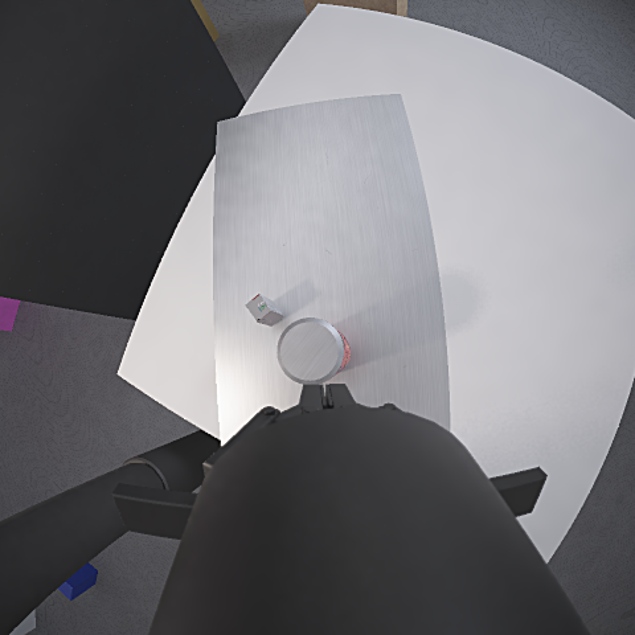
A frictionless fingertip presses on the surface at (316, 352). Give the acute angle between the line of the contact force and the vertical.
Approximately 0 degrees.

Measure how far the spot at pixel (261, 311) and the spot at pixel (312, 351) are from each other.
Approximately 11.1 cm.

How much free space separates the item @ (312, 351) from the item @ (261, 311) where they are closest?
Approximately 4.0 cm.

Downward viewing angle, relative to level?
Approximately 80 degrees.

